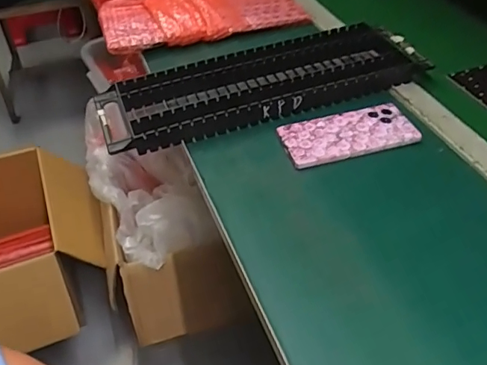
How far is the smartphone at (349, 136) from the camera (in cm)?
61.4
